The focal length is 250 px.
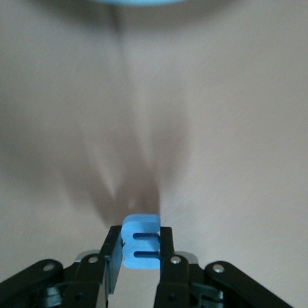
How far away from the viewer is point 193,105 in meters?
0.160

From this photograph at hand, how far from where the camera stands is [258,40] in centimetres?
15.5

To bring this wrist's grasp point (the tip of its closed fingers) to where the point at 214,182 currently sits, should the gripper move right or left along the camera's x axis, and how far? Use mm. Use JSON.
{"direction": "right", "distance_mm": 51}

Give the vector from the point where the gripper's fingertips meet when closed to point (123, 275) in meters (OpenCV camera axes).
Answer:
(-0.013, 0.026, 0.020)

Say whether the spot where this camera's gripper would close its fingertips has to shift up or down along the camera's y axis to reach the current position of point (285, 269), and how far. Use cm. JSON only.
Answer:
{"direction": "down", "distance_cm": 3.0}

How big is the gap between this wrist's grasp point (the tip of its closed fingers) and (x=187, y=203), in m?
0.045

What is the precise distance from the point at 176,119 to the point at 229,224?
0.289 feet

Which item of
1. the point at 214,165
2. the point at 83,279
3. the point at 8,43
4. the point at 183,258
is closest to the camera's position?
the point at 83,279

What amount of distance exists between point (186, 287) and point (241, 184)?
10.3cm

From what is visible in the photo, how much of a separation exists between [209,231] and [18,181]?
0.446 feet

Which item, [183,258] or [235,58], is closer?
[183,258]

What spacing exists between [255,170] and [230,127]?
0.038 m

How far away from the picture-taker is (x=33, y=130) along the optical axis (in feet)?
0.501

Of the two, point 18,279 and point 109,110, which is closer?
point 18,279

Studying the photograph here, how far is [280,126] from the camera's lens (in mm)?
170

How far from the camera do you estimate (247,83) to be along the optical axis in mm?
160

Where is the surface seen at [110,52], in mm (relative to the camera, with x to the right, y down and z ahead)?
(-25, -60, 146)

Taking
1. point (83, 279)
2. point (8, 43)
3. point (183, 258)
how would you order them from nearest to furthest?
point (83, 279) < point (183, 258) < point (8, 43)

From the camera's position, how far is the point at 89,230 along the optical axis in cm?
17.2

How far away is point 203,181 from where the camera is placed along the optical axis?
0.173m

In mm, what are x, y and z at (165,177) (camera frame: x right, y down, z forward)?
(8, 16, 169)

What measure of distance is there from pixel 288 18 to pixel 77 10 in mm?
127

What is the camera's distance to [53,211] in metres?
0.166

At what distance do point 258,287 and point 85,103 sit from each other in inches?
5.12

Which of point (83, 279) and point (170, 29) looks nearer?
point (83, 279)

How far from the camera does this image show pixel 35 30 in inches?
5.50

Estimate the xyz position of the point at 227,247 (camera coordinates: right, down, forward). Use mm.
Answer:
(56, 71, 188)
